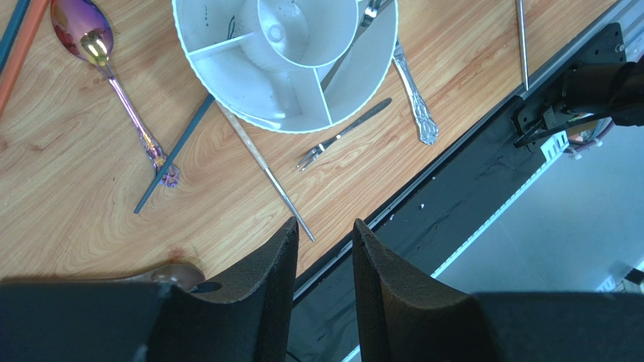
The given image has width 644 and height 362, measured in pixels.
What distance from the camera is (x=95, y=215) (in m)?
0.285

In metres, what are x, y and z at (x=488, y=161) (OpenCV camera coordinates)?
(0.215, -0.031, 0.432)

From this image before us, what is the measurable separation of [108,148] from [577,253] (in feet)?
2.323

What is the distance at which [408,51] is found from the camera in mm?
349

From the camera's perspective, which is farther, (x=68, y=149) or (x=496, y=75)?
(x=496, y=75)

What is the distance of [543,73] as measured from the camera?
16.80 inches

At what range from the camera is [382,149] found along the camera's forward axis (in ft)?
1.221

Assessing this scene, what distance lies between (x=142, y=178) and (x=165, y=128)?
49 mm

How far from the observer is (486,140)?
42.2 cm

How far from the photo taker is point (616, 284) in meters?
0.651

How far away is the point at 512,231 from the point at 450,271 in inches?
4.69

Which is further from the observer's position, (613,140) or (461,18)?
(613,140)

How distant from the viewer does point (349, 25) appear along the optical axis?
20.6cm

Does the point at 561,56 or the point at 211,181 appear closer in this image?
the point at 211,181

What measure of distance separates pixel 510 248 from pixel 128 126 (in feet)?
1.714

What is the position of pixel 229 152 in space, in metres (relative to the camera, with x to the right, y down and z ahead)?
(-0.093, -0.030, 0.312)

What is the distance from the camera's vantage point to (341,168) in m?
0.360
